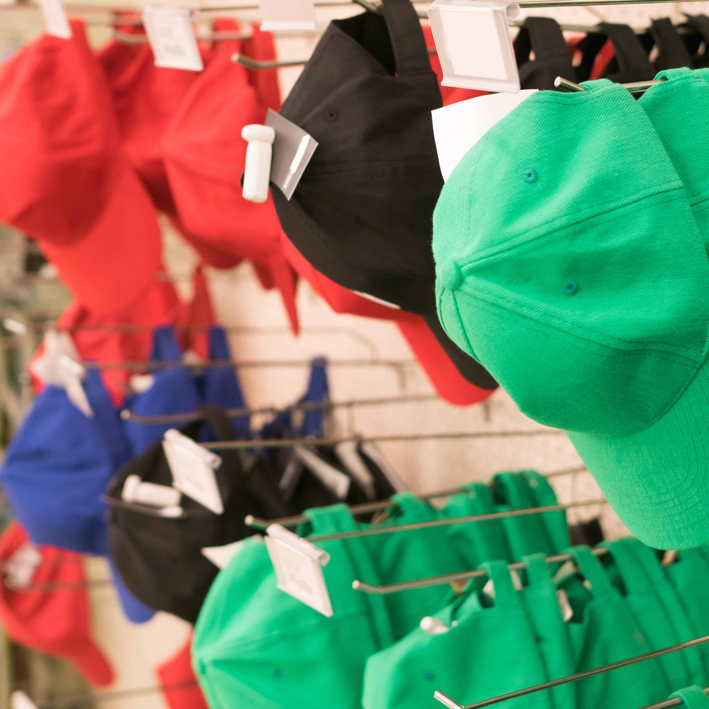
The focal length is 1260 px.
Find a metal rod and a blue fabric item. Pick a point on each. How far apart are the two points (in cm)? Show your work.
Metal rod: pixel (368, 438), depth ~ 98.2 cm
Blue fabric item: pixel (66, 468), depth ~ 116.6 cm
Difference in the image plane ~ 28.7 cm
Depth difference = 116.6 - 98.2 = 18.4 cm
Distance = sqrt(difference in the image plane**2 + depth difference**2) = sqrt(28.7**2 + 18.4**2) = 34.1 cm
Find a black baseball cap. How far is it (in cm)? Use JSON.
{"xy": [195, 529], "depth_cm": 98.0}
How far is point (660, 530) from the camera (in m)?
0.642
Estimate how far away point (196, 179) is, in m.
0.954
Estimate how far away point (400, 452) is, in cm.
128.3
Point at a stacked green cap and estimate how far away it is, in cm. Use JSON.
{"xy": [599, 307], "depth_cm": 60.2}
